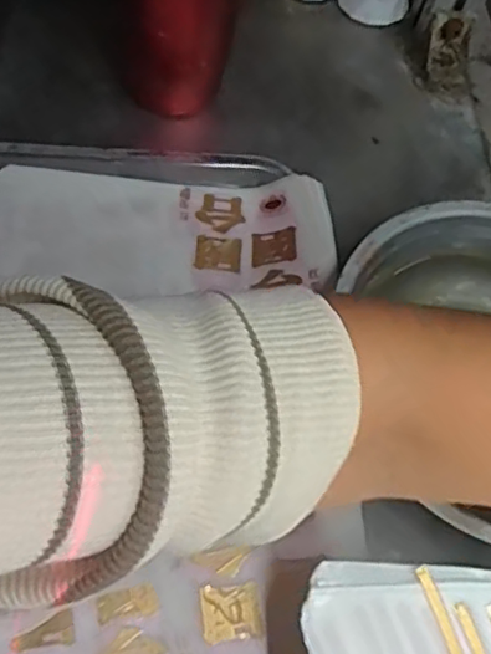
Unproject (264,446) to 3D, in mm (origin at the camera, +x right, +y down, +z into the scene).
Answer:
(5, 35, 218)

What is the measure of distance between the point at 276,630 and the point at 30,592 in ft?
0.63

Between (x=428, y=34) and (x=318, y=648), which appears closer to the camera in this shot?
(x=318, y=648)

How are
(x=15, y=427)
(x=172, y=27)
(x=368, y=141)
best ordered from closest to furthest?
(x=15, y=427)
(x=172, y=27)
(x=368, y=141)

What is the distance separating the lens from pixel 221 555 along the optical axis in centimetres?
39.4

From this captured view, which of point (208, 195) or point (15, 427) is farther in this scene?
point (208, 195)

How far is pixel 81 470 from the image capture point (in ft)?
0.61

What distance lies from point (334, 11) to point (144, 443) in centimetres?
51.7

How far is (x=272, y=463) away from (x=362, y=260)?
237 millimetres

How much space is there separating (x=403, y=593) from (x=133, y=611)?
0.14m

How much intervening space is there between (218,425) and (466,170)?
16.23 inches

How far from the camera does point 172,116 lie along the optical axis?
0.52 meters

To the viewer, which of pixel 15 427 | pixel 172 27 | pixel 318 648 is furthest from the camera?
pixel 172 27

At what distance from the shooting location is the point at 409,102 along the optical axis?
1.853 ft

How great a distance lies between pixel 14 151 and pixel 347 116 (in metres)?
0.26

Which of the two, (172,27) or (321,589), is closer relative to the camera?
(321,589)

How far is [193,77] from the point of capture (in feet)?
1.60

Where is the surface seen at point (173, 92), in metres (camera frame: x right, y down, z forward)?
(-0.053, -0.175, 0.509)

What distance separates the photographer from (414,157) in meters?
0.54

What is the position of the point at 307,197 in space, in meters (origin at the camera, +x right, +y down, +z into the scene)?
(0.042, -0.089, 0.479)

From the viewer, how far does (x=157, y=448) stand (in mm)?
194

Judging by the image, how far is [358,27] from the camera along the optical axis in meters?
0.59

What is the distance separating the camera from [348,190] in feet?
1.75
